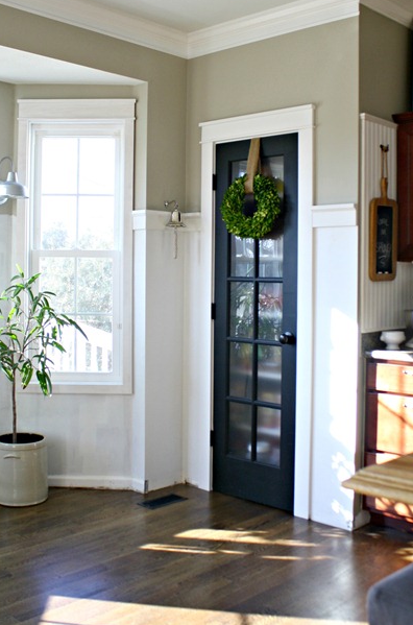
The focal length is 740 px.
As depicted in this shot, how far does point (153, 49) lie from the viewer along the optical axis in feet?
15.2

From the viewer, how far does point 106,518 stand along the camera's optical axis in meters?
4.18

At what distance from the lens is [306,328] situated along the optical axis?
13.8 feet

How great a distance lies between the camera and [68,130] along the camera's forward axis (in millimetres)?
4693

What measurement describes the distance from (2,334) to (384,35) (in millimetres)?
2797

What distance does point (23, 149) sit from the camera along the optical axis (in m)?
4.64

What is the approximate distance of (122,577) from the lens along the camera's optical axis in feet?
11.1

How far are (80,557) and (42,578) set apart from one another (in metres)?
0.27

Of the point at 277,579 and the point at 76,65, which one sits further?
the point at 76,65

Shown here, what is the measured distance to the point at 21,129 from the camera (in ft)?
15.2

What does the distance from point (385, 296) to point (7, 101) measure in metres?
2.61

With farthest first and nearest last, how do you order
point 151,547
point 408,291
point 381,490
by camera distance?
point 408,291, point 151,547, point 381,490

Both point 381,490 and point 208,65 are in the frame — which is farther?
point 208,65

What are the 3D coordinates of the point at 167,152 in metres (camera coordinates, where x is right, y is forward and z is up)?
(-0.25, 4.72, 1.02)

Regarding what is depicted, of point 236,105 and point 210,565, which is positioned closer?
point 210,565

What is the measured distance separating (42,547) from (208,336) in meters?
1.66

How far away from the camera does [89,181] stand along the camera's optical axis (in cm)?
474

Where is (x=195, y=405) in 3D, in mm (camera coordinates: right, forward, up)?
(-71, 4786, -598)

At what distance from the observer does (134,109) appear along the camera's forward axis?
4.66 metres

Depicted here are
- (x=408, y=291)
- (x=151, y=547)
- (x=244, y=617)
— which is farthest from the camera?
(x=408, y=291)

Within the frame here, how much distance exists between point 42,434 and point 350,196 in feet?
7.87

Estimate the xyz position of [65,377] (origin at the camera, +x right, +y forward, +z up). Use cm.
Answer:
(-90, 473, -41)

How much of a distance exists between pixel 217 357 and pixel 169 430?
1.88 ft
